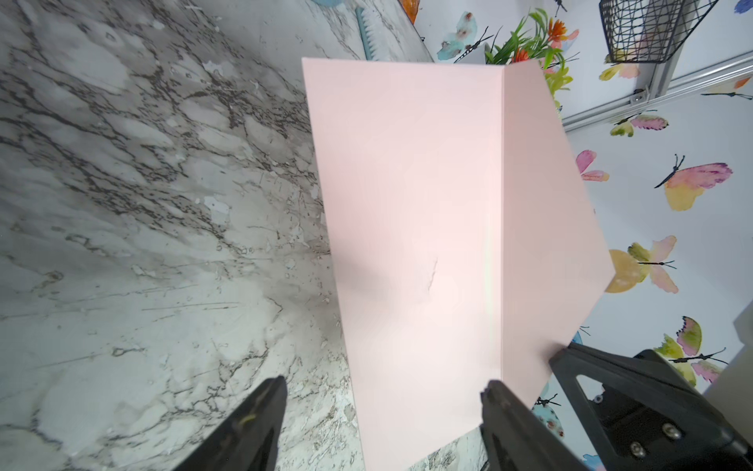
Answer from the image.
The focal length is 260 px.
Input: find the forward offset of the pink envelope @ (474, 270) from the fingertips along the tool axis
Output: 6.8 centimeters.
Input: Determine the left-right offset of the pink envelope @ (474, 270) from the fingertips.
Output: Right by 5.5 centimeters.
